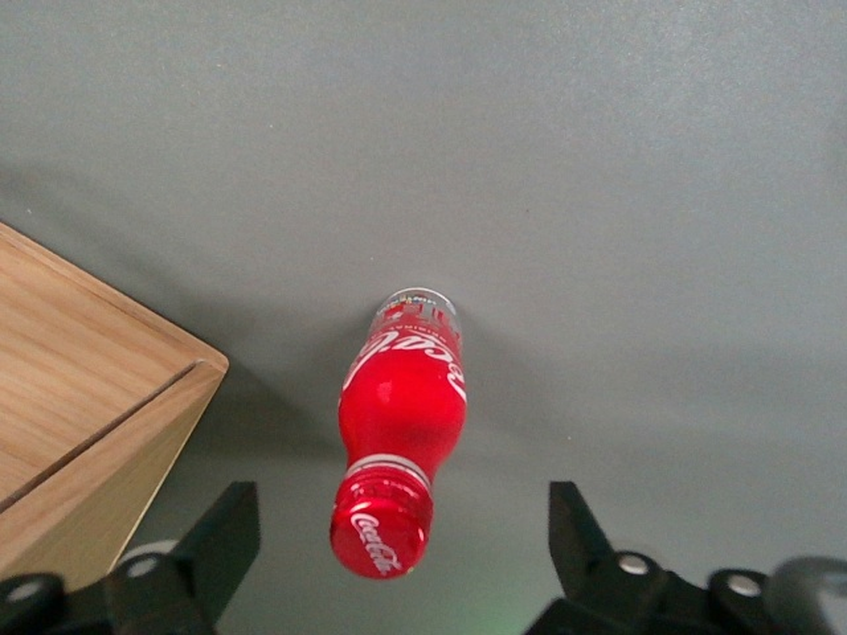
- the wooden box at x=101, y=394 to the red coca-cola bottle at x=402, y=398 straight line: 0.14 metres
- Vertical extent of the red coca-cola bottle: 0.19 metres
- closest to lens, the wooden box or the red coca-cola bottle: the red coca-cola bottle
